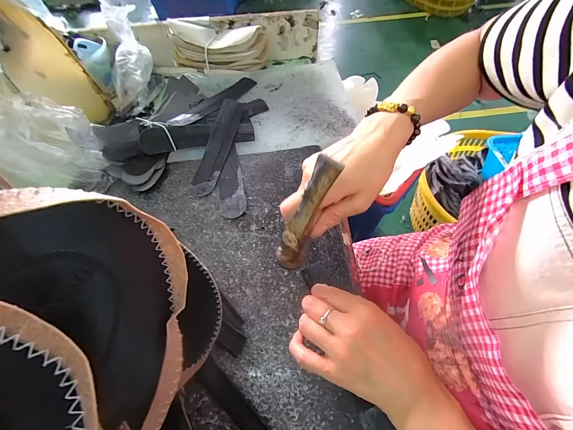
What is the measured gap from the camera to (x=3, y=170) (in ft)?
1.00

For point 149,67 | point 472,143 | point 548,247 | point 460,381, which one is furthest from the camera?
point 472,143

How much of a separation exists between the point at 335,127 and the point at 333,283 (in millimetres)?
247

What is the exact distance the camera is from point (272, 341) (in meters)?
0.28

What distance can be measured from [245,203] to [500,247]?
0.878ft

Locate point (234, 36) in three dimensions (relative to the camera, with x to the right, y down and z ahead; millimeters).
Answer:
(-92, -316, 485)

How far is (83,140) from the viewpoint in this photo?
13.62 inches

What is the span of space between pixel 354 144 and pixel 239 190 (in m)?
0.18

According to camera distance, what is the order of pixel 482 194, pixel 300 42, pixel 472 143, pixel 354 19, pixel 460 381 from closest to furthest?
1. pixel 482 194
2. pixel 460 381
3. pixel 300 42
4. pixel 472 143
5. pixel 354 19

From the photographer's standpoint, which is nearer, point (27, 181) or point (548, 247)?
point (548, 247)

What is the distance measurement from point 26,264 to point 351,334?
209 mm

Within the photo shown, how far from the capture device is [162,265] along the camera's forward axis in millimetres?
182

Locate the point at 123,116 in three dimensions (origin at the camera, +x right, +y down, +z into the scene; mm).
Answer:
(-291, -175, 489)

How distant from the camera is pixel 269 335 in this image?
285 millimetres

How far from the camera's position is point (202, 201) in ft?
1.22

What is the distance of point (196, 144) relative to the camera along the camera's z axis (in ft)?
1.35

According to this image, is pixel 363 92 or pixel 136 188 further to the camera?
pixel 363 92

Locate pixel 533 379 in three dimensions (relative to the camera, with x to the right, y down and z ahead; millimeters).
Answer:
(162, 108, 180)

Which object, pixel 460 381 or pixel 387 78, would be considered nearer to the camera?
pixel 460 381

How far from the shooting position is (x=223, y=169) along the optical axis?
391 mm

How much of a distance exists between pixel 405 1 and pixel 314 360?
2793 millimetres

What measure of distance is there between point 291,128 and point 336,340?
0.32 m

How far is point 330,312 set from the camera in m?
0.24
